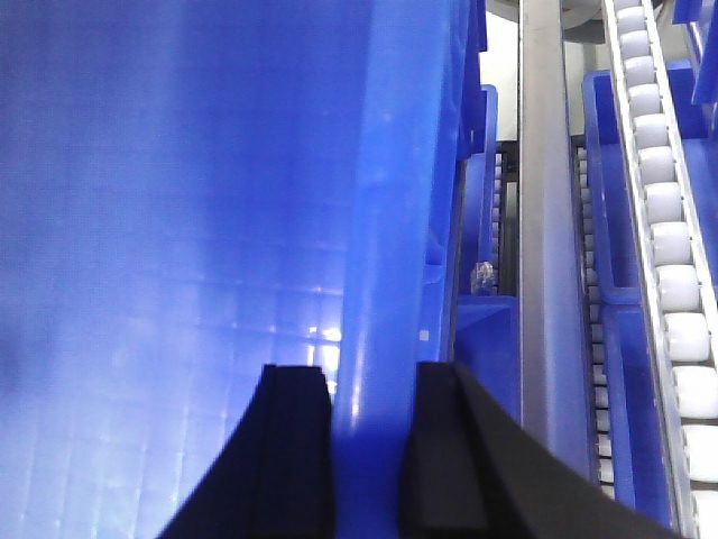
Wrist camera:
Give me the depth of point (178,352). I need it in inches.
Point (178,352) has a depth from the camera of 10.9 in.
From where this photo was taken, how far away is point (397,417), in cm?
From where the picture was taken, point (397,417) is about 9.0 cm away.
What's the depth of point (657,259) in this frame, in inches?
Along the camera's viewing axis, point (657,259) is 15.1 in out.
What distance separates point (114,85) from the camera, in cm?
From where the picture was taken, point (114,85) is about 30.2 cm away.
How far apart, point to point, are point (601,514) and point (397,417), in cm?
A straight line from point (601,514) to point (397,417) would be 3.3 cm long.
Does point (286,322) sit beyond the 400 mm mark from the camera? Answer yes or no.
no
